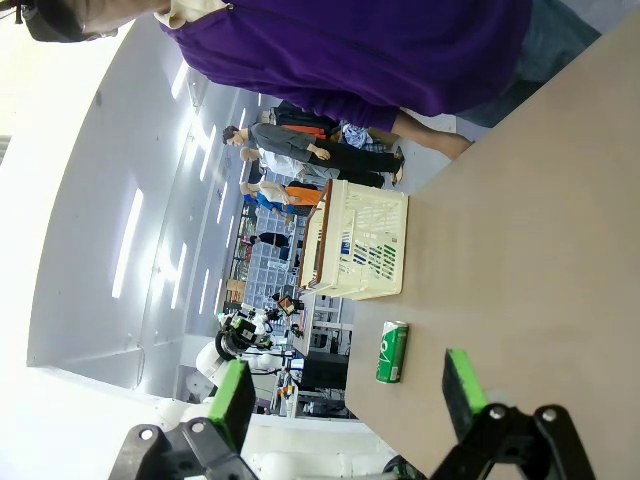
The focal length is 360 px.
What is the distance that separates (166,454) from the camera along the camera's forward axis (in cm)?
8.4

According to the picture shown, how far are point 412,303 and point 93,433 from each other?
1.832 metres

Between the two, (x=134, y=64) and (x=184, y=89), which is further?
(x=184, y=89)

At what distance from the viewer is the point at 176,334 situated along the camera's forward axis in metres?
5.382

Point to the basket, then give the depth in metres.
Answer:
[360, 240], 0.830 metres

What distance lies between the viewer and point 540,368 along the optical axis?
354mm

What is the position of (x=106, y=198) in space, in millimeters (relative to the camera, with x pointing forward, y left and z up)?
(2796, 1913, 435)

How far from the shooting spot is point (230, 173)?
5.537 m

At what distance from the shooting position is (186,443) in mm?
88

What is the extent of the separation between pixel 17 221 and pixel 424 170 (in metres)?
2.972

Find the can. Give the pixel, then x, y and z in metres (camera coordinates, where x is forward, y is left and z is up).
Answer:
[392, 352], at (0.735, -0.152, -0.224)

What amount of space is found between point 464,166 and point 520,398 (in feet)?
1.376

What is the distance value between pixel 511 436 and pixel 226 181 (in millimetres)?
5770

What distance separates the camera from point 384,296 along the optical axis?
0.937 m

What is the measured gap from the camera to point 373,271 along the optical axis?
0.828 meters

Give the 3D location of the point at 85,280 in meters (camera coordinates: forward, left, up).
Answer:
(2.634, 2.032, -0.286)

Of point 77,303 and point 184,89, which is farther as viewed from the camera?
point 184,89

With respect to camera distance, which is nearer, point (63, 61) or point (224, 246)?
point (63, 61)

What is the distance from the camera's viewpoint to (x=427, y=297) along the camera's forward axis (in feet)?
2.270
